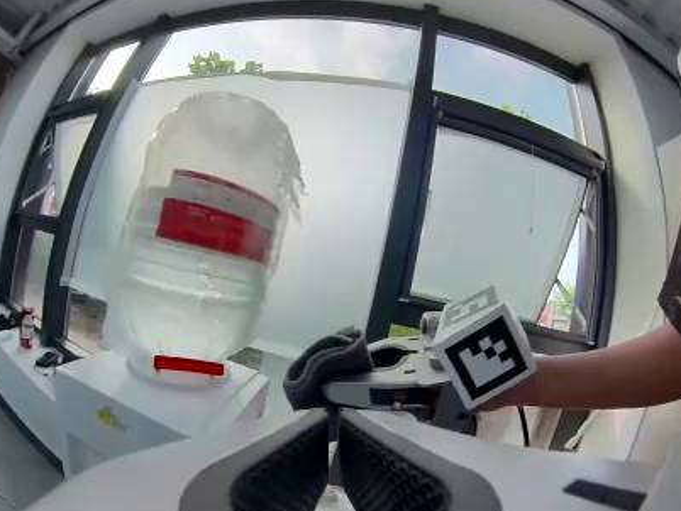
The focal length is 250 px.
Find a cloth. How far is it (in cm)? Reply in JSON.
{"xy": [339, 352], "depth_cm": 23.0}
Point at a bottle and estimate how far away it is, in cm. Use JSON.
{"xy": [215, 198], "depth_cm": 32.5}
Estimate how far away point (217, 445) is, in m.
0.067
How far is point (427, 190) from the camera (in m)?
0.839
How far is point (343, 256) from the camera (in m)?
0.928
